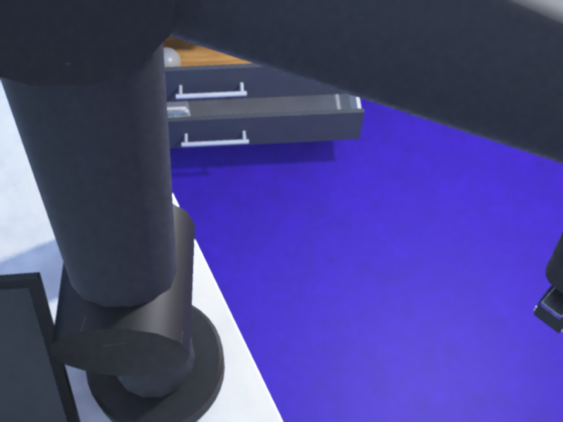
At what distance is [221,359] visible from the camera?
2.381ft

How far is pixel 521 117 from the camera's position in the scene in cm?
35.4

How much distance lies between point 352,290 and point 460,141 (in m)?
0.55

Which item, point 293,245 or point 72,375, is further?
point 293,245

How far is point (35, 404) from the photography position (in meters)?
0.66

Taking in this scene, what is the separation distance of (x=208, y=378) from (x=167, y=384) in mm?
45

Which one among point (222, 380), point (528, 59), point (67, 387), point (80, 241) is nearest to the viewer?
point (528, 59)

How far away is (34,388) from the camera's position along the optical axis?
0.65m

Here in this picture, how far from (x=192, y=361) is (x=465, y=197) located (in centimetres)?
138.9

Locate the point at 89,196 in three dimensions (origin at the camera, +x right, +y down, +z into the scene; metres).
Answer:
(-0.102, -0.008, 0.397)

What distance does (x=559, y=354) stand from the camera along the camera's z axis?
5.753ft

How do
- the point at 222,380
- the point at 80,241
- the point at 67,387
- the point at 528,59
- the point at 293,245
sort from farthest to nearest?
the point at 293,245 > the point at 222,380 > the point at 67,387 > the point at 80,241 > the point at 528,59

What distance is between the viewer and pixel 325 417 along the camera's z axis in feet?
5.48

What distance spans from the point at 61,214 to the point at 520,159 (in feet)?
5.88

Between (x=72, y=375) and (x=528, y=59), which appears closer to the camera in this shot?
(x=528, y=59)

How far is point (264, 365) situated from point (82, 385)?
1013 millimetres

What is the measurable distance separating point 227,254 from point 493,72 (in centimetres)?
156.7

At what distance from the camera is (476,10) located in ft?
1.05

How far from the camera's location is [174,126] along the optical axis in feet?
5.84

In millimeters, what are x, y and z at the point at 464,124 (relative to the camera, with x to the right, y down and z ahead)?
(88, -41, 361)

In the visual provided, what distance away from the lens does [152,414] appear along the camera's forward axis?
2.283 ft

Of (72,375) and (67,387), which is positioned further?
(72,375)

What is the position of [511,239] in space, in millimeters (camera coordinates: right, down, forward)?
(586, 72, 1908)
